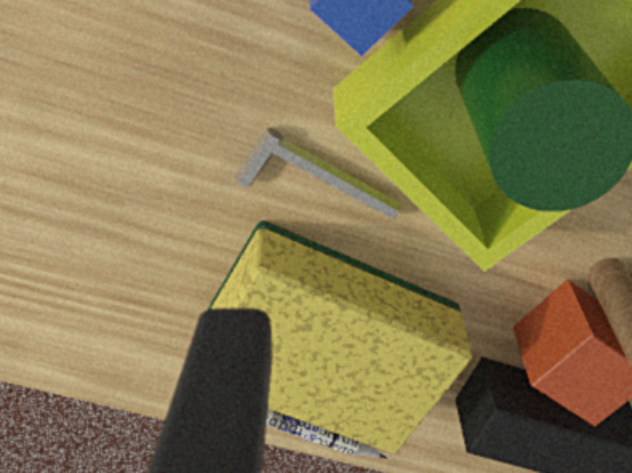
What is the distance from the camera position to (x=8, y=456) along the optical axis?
1702 mm

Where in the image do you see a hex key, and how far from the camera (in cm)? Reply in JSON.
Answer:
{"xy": [314, 168], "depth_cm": 36.0}

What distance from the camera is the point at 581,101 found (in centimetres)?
27.0

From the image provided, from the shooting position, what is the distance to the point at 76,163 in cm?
36.6

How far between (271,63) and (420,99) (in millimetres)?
63

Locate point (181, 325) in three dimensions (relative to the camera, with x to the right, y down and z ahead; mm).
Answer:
(-65, 43, 416)

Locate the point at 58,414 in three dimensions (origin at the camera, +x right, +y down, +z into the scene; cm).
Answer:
(-48.7, 33.6, 164.4)

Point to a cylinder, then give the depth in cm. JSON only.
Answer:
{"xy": [544, 112], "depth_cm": 27.2}

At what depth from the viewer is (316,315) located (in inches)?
14.33

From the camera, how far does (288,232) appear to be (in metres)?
0.384

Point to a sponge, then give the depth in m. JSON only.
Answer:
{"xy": [348, 337], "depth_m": 0.371}

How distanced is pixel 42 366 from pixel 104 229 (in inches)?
3.55

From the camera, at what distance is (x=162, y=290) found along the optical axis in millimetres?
404

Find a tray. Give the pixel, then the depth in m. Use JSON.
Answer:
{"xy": [588, 7], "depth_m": 0.327}

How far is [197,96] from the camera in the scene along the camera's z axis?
1.147 ft

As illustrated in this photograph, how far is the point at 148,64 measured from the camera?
34.2 cm
